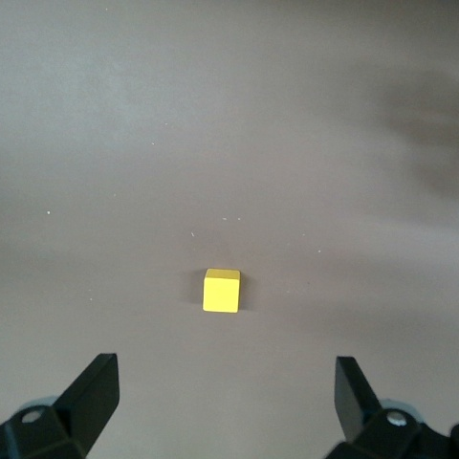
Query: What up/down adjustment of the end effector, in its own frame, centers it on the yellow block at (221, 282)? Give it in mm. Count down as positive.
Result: 55
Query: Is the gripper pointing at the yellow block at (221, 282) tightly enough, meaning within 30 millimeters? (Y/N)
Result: N
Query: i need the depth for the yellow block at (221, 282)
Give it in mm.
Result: 525
